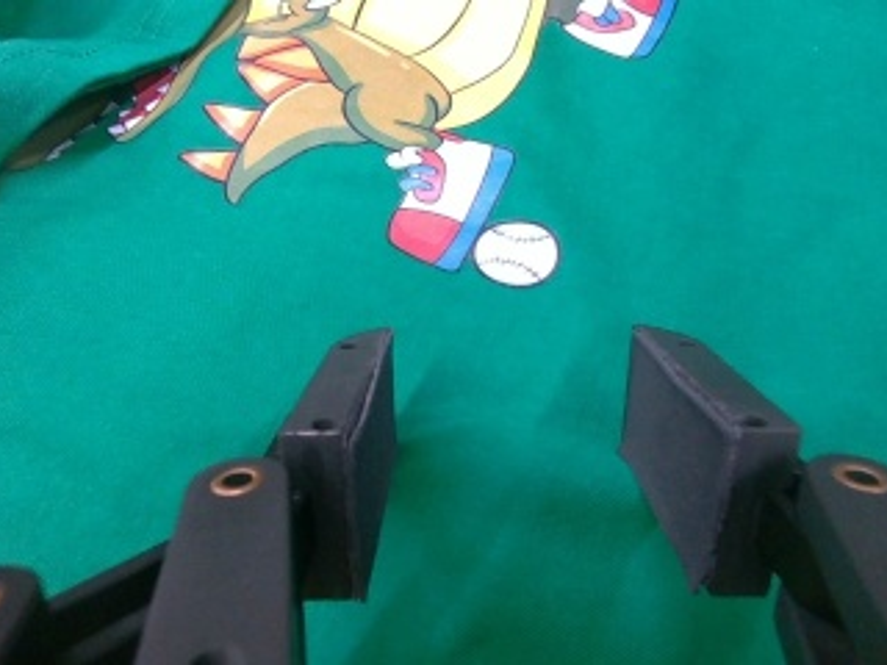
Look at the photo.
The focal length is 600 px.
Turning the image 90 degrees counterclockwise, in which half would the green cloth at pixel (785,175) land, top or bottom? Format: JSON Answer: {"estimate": "top"}
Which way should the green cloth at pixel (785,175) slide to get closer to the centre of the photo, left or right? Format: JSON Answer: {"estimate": "left"}
